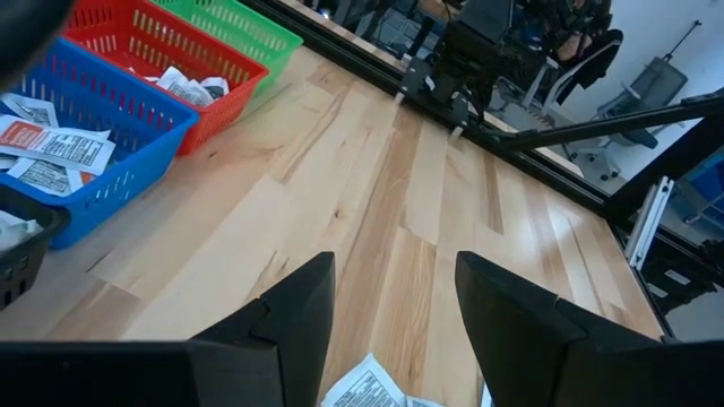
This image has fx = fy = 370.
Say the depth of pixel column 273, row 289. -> Roughly 7.8 cm.
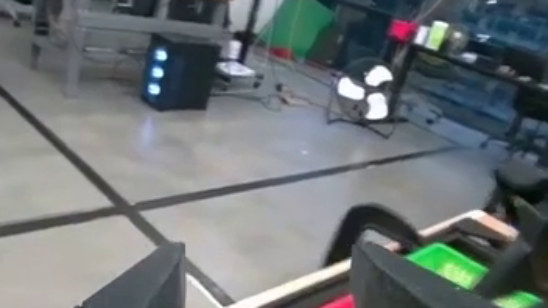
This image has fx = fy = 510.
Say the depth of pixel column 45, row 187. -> Roughly 216.2 cm.
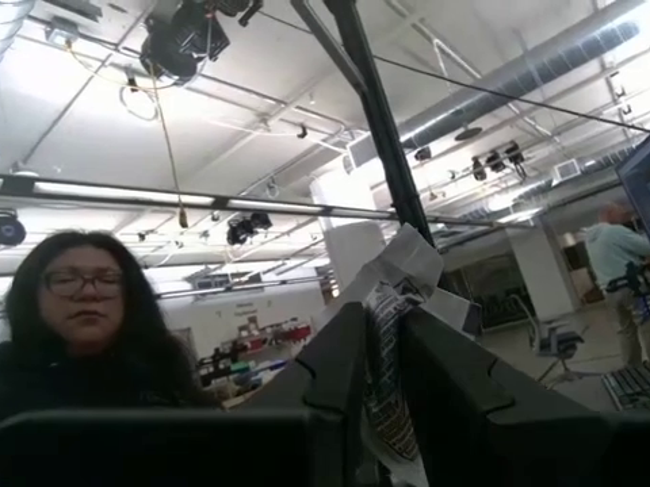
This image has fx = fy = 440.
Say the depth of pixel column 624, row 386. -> Roughly 125.4 cm.
